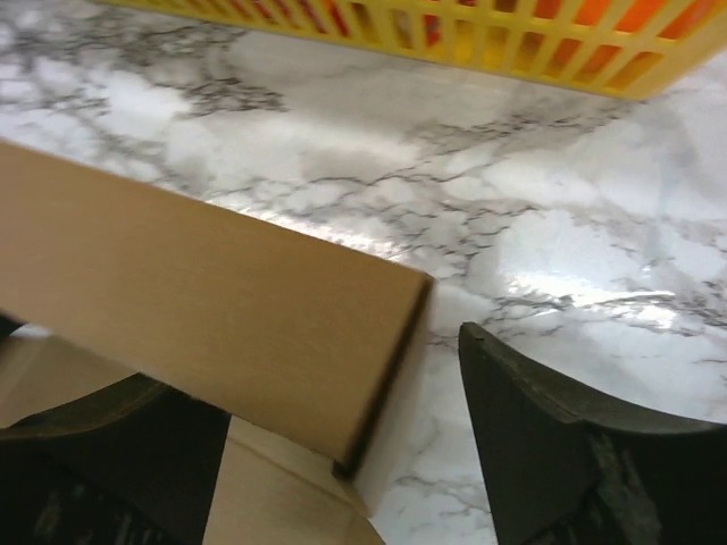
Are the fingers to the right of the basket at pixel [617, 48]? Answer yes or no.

No.

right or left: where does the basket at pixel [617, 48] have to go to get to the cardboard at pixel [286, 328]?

Left.

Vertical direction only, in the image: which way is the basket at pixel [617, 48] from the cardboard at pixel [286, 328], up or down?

Up.

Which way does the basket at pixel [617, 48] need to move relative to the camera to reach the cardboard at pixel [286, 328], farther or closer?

Closer.

